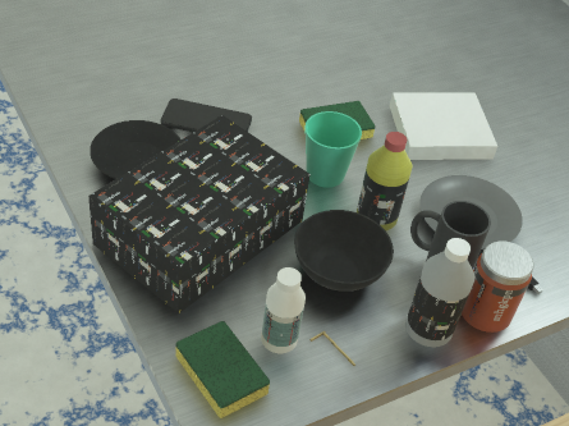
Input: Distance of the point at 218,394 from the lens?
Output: 42.2 inches.
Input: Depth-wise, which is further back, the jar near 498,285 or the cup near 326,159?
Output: The cup.
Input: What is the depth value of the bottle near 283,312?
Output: 43.3 inches.
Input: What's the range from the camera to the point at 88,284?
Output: 91.1 inches.
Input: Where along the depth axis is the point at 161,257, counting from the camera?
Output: 45.0 inches.
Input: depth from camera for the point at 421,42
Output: 67.2 inches.
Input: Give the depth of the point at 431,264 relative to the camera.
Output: 44.4 inches.
